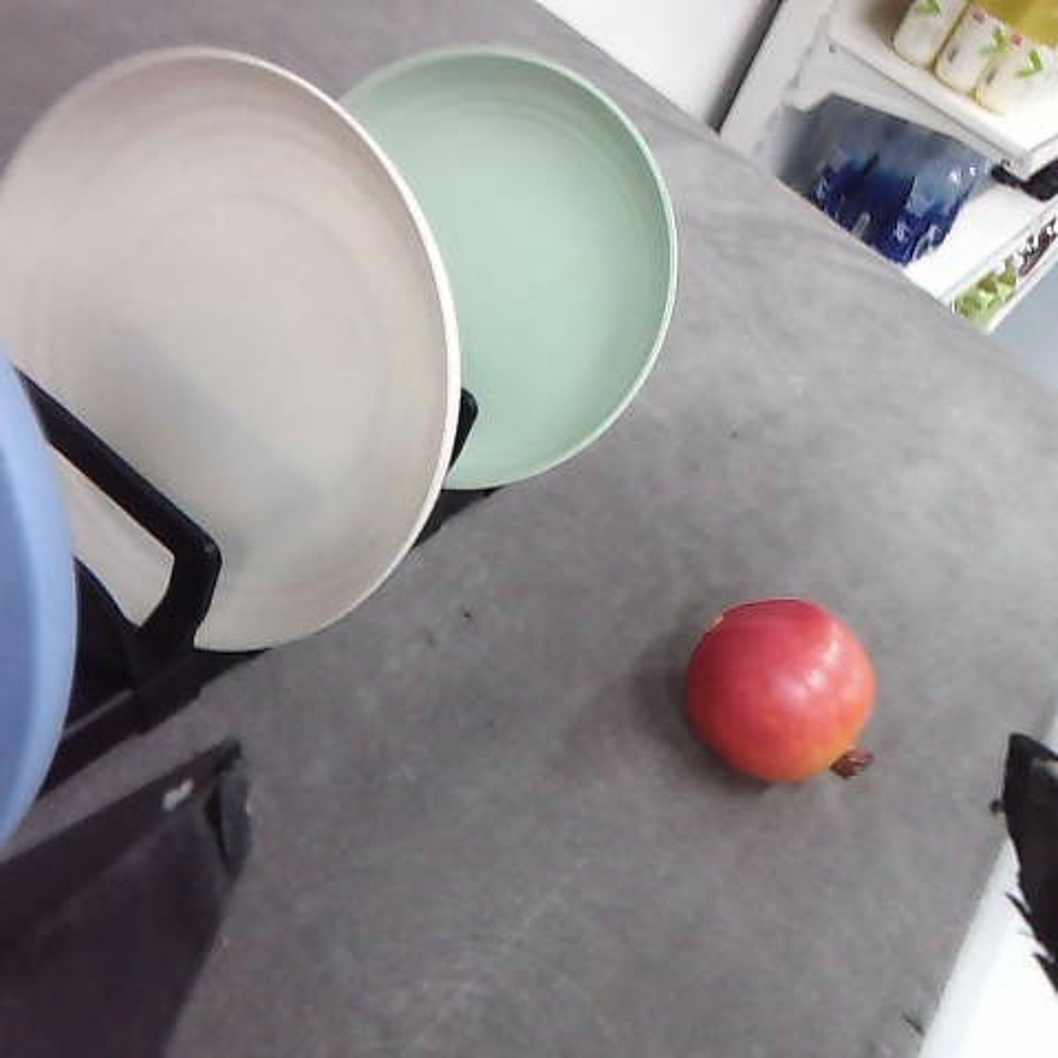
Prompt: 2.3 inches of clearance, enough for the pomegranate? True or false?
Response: false

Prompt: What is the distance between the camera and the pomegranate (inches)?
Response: 16.2

